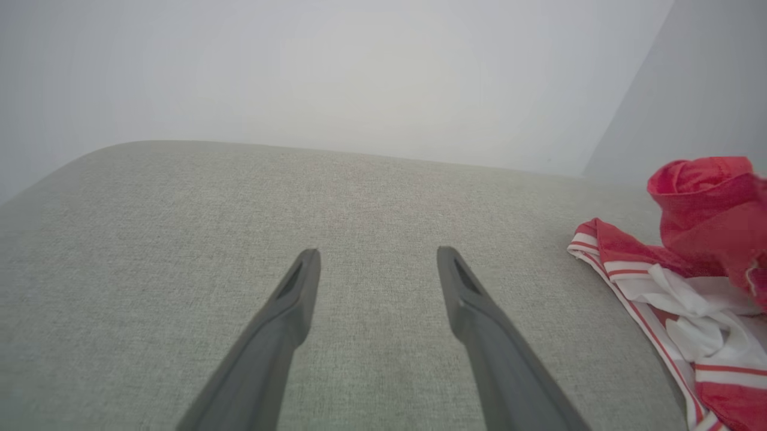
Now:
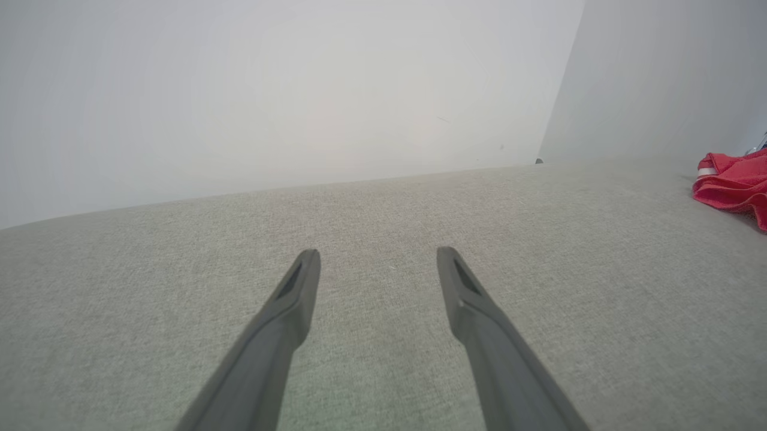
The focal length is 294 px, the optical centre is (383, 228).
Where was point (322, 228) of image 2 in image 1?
[392, 182]
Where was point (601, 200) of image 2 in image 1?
[616, 211]
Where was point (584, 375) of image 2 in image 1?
[557, 299]
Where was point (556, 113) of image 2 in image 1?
[607, 139]
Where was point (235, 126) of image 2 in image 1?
[326, 99]
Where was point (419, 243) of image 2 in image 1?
[461, 206]
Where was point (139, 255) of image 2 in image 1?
[267, 173]
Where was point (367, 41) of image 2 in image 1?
[449, 46]
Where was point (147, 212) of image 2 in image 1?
[264, 149]
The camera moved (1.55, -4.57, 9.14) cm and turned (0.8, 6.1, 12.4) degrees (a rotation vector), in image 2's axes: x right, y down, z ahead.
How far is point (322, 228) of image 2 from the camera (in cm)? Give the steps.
Same point in image 1: (392, 182)
Lens distortion: small
Without the rotation = (392, 182) rotated by (-0.8, -6.1, -12.4) degrees = (351, 189)
Shift in y = 189 - 228 = -39 px
Pixels from centre = 189 - 228 = -39 px
Depth = (focal length * move down - pixels from centre * move ahead) / shift = (294 * (-4.57) - (-39) * 9.14) / (-39) = (-1343.58 - (-356.46)) / (-39) = -987.12 / (-39) = 25.3 cm
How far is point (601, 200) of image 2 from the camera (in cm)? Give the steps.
Same point in image 1: (616, 211)
Lens distortion: small
Without the rotation = (616, 211) rotated by (-0.8, -6.1, -12.4) degrees = (561, 173)
Shift in x = 561 - 601 = -40 px
Pixels from centre = 561 - 383 = 178 px
Depth = (focal length * move right - pixels from centre * move ahead) / shift = (294 * 1.55 - 178 * 9.14) / (-40) = (455.7 - 1626.92) / (-40) = -1171.22 / (-40) = 29.3 cm
